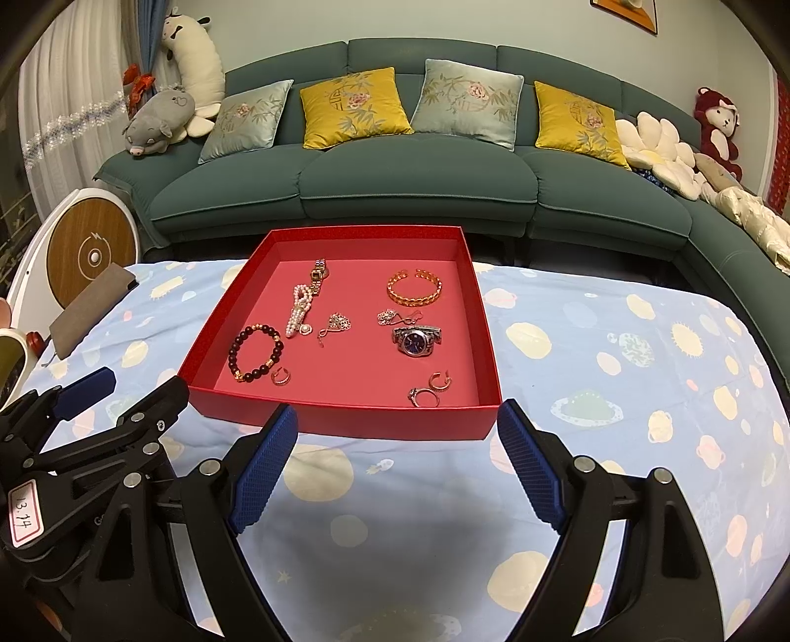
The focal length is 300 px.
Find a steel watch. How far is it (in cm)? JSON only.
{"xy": [416, 339], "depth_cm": 26.1}
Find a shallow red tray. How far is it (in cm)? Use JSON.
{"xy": [346, 420], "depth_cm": 18.9}
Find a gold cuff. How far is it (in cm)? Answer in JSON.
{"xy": [413, 288], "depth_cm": 33.4}
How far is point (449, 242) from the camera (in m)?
0.354
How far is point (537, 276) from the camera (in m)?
0.346
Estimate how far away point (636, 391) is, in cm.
21.9
